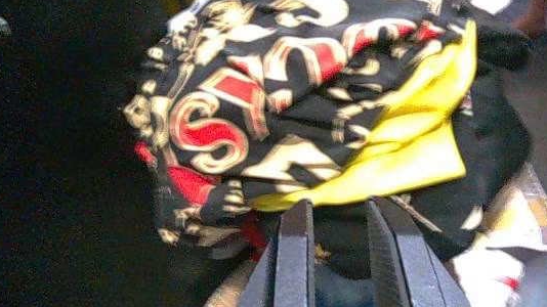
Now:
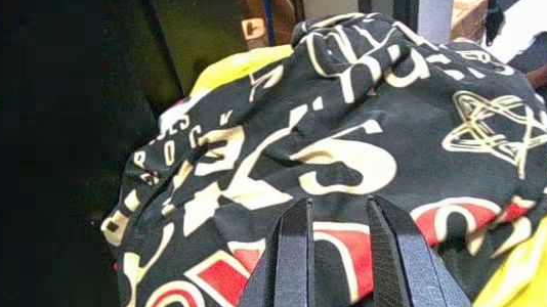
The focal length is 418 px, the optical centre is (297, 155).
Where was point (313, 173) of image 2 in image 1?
[290, 14]
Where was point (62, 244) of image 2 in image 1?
[99, 122]
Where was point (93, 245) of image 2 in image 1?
[122, 128]
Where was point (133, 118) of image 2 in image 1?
[150, 22]
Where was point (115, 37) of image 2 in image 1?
out of view
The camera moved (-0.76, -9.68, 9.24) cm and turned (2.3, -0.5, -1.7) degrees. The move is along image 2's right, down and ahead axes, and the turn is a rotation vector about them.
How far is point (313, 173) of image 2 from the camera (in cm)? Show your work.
In image 1: (290, 14)
Lens distortion: small
With the camera's turn undone = (290, 14) rotated by (-2.3, 0.5, 1.7) degrees = (298, 32)
Disparity in y = 32 - 173 = -141 px
Pixels from centre = 32 - 155 = -123 px
Depth = (focal length × move down - pixels from centre × move ahead) / disparity = (418 × (-9.68) - (-123) × 9.24) / (-141) = (-4046.24 - (-1136.52)) / (-141) = -2909.72 / (-141) = 20.6 cm
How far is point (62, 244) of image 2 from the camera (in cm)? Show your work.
In image 1: (99, 122)
Lens distortion: small
With the camera's turn undone = (99, 122) rotated by (-2.3, 0.5, 1.7) degrees = (105, 133)
Disparity in y = 133 - 244 = -111 px
Pixels from centre = 133 - 155 = -22 px
Depth = (focal length × move down - pixels from centre × move ahead) / disparity = (418 × (-9.68) - (-22) × 9.24) / (-111) = (-4046.24 - (-203.28)) / (-111) = -3842.96 / (-111) = 34.6 cm
